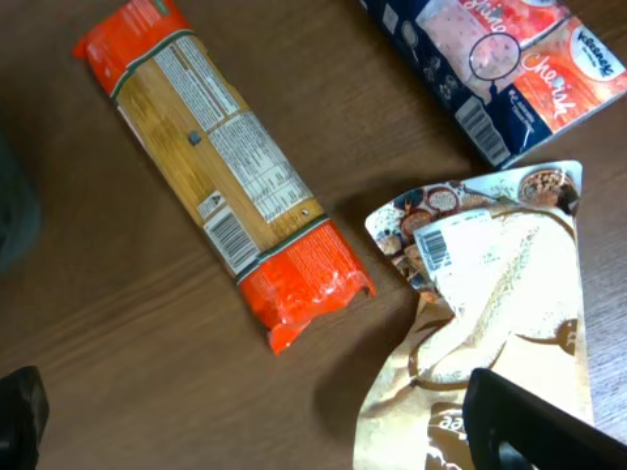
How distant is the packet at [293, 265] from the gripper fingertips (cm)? ~20.2 centimeters
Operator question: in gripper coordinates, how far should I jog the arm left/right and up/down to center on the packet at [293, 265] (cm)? right 2.4 centimeters, down 7.1 centimeters
